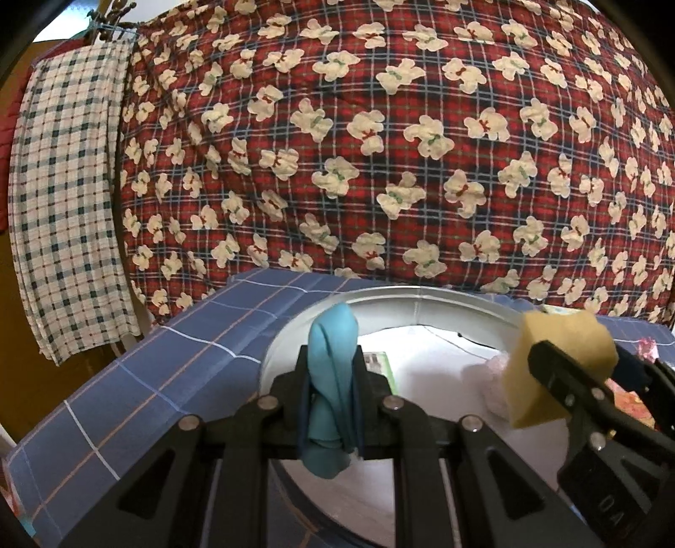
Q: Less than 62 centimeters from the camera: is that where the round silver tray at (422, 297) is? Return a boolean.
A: True
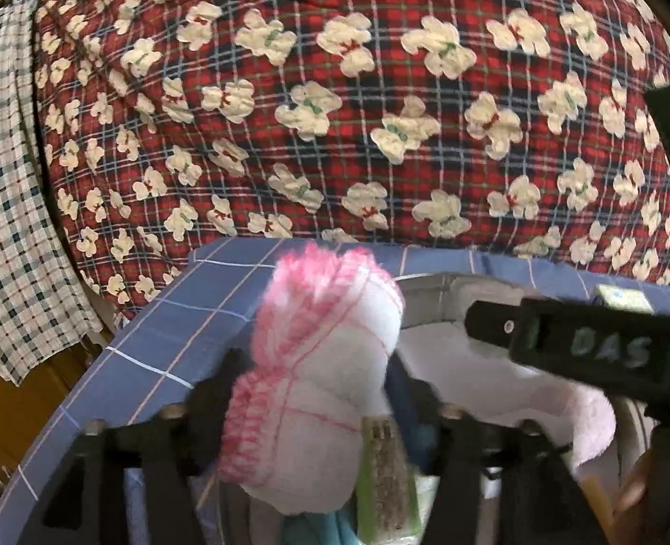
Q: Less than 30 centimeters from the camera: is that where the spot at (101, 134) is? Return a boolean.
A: False
